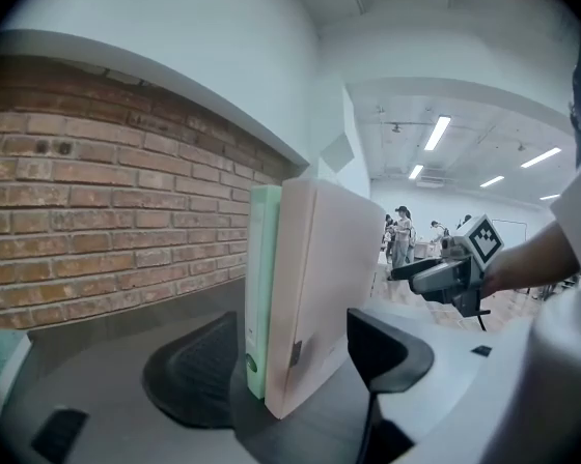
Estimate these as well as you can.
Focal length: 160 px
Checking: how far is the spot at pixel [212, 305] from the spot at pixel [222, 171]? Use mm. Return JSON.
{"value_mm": 501}
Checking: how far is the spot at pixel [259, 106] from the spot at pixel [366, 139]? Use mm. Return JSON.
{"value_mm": 3497}
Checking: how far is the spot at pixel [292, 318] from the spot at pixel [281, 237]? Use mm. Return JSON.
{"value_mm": 60}
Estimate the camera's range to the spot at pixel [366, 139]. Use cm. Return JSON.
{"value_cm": 303.6}
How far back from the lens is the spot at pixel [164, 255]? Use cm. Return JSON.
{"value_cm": 42.1}
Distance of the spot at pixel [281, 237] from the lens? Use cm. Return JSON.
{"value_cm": 10.4}
